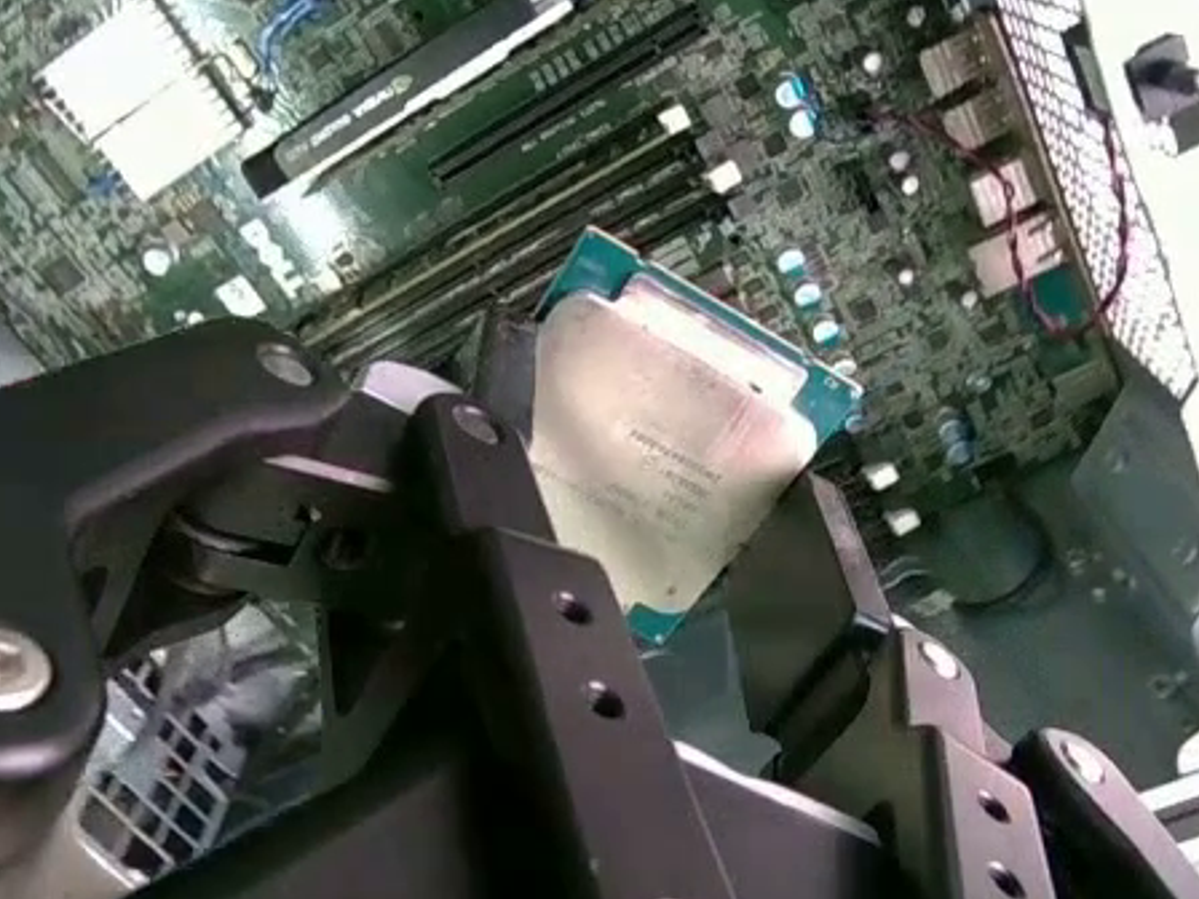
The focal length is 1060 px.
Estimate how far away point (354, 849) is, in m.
0.068
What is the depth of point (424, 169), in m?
0.323
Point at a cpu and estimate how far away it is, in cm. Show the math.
Position in the image: (673, 434)
Edges: (536, 327), (761, 521)
Size in pixels = sqrt((761 - 536)**2 + (521 - 327)**2) = 297 px
True size ~ 4.5 cm
Distance from the camera = focal length * true size / size in pixels = 1060 * 4.5 / 297 = 16.1 cm
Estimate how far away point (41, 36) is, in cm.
30.6
